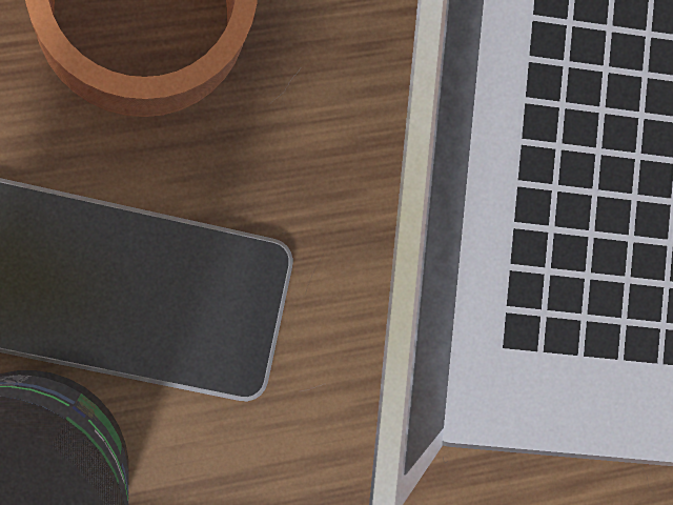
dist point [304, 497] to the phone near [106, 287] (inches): 5.0
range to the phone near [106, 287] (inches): 20.9
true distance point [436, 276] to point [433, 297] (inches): 0.4
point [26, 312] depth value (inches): 20.7
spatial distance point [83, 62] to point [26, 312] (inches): 4.4
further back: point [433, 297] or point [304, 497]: point [304, 497]
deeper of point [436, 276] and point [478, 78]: point [478, 78]
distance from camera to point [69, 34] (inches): 21.3
